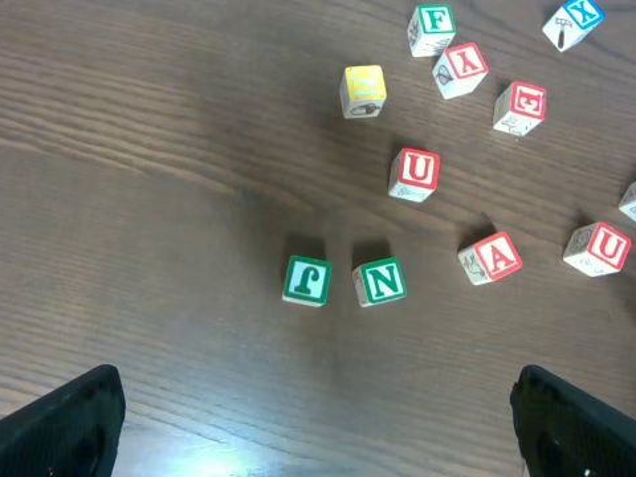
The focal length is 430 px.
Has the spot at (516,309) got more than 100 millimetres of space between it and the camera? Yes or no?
Yes
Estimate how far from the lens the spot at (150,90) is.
About 359 millimetres
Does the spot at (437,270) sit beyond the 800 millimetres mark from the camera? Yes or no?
No
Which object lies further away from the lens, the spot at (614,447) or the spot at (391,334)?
The spot at (391,334)
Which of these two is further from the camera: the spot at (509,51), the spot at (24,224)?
The spot at (509,51)
